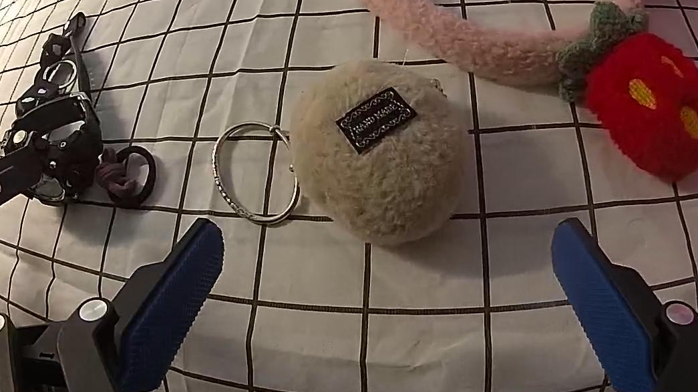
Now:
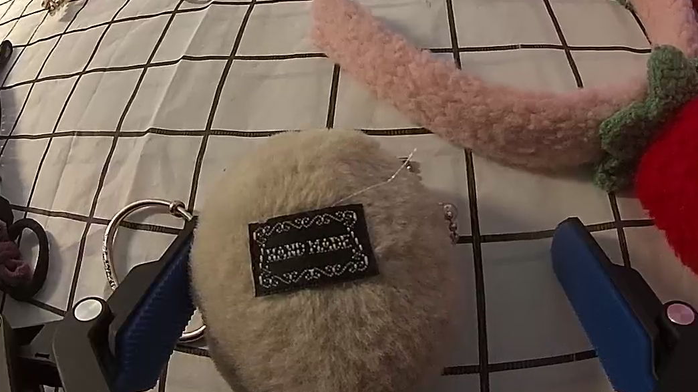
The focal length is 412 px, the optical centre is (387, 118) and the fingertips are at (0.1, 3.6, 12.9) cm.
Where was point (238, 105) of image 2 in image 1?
[306, 48]
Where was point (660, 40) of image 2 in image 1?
out of view
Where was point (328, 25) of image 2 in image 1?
out of view
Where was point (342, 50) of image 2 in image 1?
[381, 6]
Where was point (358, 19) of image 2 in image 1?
out of view
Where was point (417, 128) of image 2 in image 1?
[435, 59]
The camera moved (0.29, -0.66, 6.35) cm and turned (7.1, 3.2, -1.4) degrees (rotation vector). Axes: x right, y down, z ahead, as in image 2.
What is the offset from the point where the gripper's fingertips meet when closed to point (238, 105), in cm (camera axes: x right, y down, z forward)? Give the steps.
Match in image 1: (306, 48)
Lens distortion: too large to triangulate
Estimated depth ≈ 14.9 cm
Right of the camera ≈ -5.7 cm
Down from the camera ≈ -0.5 cm
Offset = (right, down, depth) - fingertips = (-5.7, -0.5, 14.9) - (0.1, 3.6, 12.9) = (-5.8, -4.1, 2.0) cm
Between the fingers? no
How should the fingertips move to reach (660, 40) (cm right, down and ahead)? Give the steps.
Match in image 1: out of view, so can't triangulate
Estimated depth ≈ 13.5 cm
Right of the camera ≈ 10.8 cm
Down from the camera ≈ -3.1 cm
Offset = (right, down, depth) - fingertips = (10.8, -3.1, 13.5) - (0.1, 3.6, 12.9) = (10.7, -6.7, 0.6) cm
Between the fingers? no
